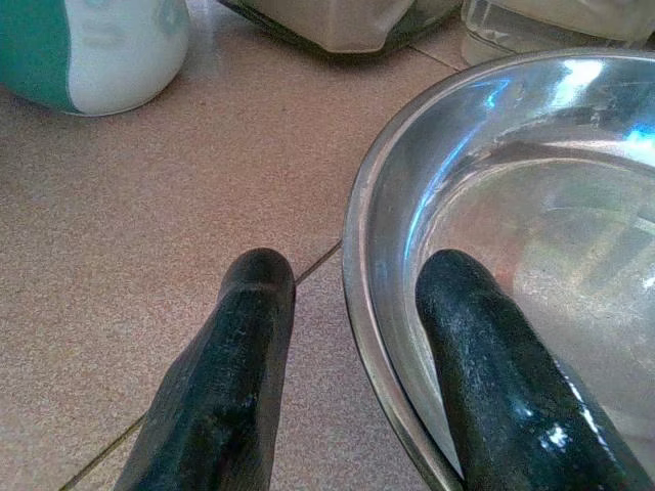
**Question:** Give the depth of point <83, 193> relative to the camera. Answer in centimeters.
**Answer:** It's roughly 14.9 centimeters from the lens.

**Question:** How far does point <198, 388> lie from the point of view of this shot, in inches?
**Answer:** Roughly 2.3 inches.

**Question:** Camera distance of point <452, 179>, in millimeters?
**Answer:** I'd estimate 155 millimeters.

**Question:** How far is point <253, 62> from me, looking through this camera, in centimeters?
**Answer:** Looks like 19.8 centimeters.

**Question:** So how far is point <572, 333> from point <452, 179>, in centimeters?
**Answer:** approx 6.6 centimeters

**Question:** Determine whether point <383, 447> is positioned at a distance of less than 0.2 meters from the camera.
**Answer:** yes

